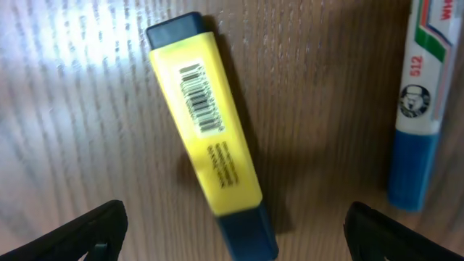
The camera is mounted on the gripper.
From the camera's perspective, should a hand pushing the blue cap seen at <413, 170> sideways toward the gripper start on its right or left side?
Right
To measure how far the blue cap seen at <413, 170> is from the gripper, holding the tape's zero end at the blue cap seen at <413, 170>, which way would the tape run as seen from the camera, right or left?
Left
